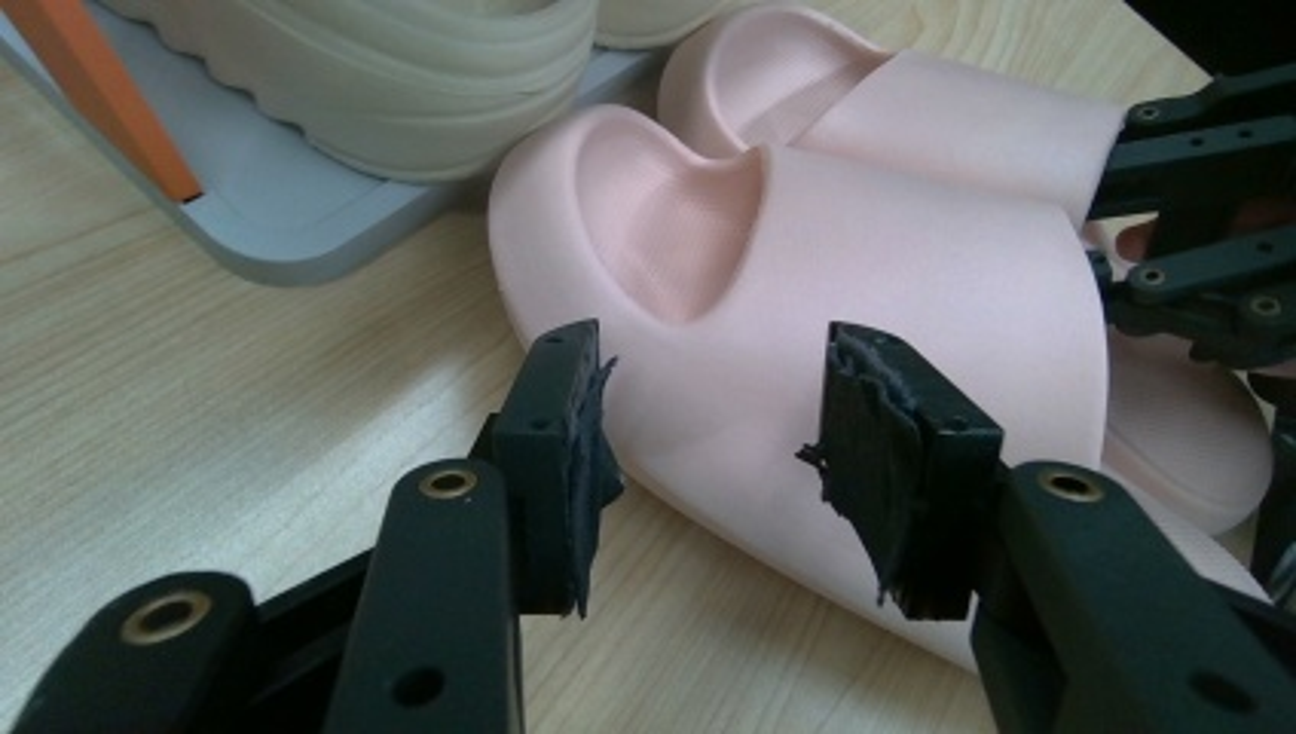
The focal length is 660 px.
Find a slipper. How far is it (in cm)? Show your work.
Pixel: (689, 249)
Opposite edges: (697, 517), (870, 170)
Span in pixels = √((870 - 697)² + (517 - 170)²) = 388 px
Real span ≈ 9.6 cm
Depth = focal length × real span / span in pixels = 660 × 9.6 / 388 = 16.3 cm
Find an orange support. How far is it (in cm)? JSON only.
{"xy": [96, 62], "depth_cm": 13.9}
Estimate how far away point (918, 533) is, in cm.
7.6
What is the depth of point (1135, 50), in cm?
42.7
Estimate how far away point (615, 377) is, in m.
0.14
